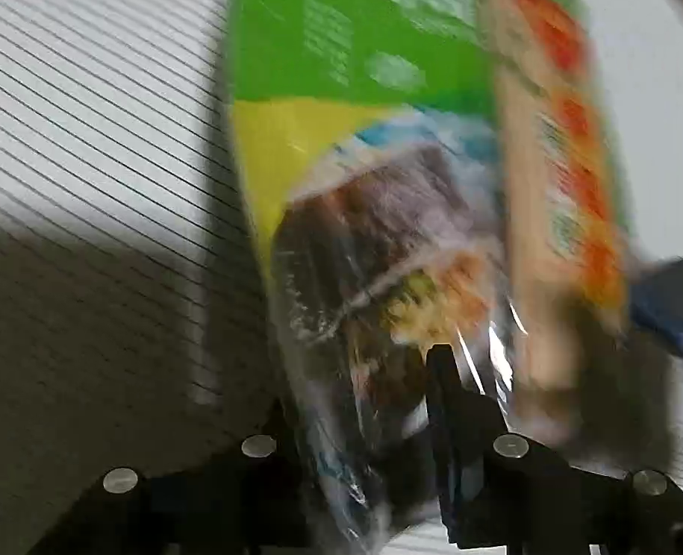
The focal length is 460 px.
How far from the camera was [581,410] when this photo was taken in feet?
0.533

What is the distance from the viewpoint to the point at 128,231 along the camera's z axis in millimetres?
107

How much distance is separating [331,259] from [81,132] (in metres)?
0.077

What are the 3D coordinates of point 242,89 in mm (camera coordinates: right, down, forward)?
(-28, -51, 118)

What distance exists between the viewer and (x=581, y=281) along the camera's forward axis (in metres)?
0.170

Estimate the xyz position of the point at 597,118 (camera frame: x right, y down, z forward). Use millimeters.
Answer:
(129, -80, 197)

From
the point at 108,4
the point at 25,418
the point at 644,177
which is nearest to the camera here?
the point at 25,418

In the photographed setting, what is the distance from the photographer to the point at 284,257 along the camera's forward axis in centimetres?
11.7

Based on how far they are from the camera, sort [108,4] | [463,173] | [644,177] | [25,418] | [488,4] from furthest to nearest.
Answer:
[644,177] → [488,4] → [463,173] → [108,4] → [25,418]

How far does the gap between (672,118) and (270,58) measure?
0.303 m

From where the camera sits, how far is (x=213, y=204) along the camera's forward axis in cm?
11.7

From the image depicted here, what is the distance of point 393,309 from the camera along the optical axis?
0.128 metres

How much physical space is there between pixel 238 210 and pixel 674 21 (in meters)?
0.491

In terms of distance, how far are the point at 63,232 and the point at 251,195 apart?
0.050 metres

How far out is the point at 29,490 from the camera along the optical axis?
85 mm

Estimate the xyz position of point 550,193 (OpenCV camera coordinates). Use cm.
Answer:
(8.3, -3.3, 16.8)

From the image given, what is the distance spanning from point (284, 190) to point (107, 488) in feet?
0.279

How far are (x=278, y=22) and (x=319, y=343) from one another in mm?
101

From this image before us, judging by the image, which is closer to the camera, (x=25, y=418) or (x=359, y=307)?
(x=25, y=418)

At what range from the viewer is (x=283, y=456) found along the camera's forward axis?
84 mm

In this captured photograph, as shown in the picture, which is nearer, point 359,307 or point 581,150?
point 359,307

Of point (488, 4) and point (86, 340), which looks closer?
point (86, 340)

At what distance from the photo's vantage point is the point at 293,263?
11.8cm
